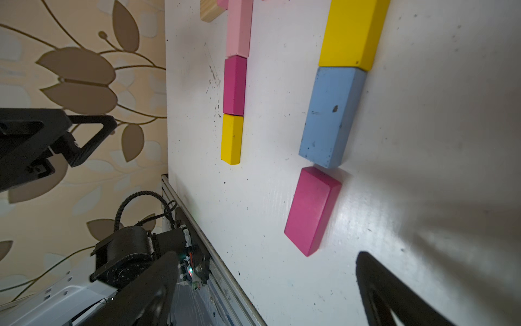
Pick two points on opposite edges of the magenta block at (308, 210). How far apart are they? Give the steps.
Real size ≈ 3.0 cm
Opposite edges: (291, 204), (329, 218)
Apparent size = √((329 - 291)² + (218 - 204)²) = 40 px
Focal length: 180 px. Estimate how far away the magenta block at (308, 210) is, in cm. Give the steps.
Distance = focal length · real size / apparent size = 180 · 3.0 / 40 = 13.5 cm
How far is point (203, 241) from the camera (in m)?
0.34
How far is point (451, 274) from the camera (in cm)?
9.0
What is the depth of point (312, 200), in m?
0.13
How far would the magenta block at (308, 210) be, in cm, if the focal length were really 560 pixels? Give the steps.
Distance = focal length · real size / apparent size = 560 · 3.0 / 40 = 42.0 cm
